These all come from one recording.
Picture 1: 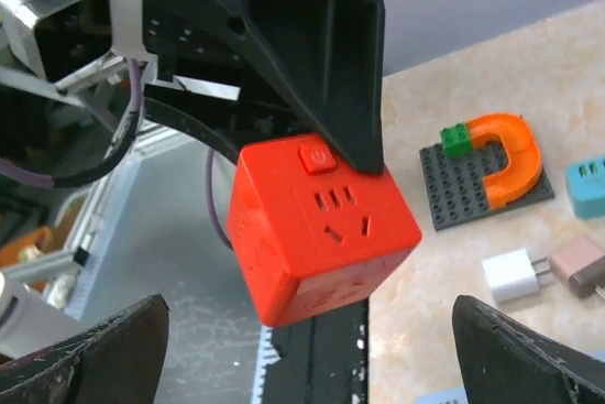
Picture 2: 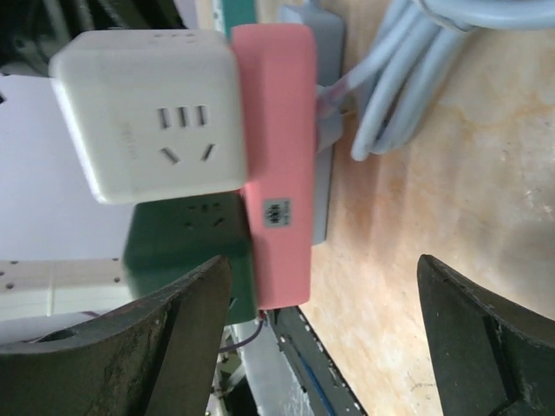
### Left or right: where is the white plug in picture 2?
Left

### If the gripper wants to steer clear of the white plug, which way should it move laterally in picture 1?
Left

